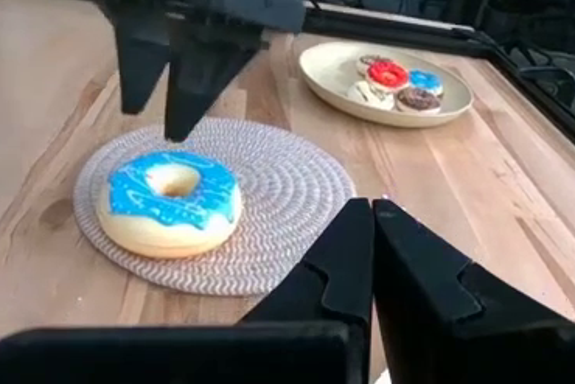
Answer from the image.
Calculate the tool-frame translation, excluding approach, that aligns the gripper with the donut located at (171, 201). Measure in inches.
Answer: The gripper should go 4.0 in to the left and 3.4 in down.
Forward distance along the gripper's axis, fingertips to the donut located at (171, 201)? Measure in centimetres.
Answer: Estimated 16.5 cm.
